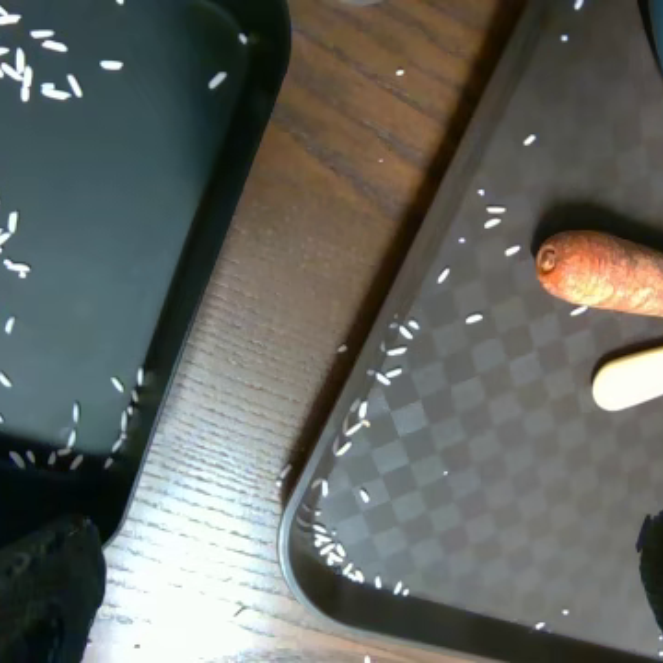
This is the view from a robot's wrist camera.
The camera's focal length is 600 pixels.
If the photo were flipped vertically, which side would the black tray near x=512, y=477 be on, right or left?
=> right
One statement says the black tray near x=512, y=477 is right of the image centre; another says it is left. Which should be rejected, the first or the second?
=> the second
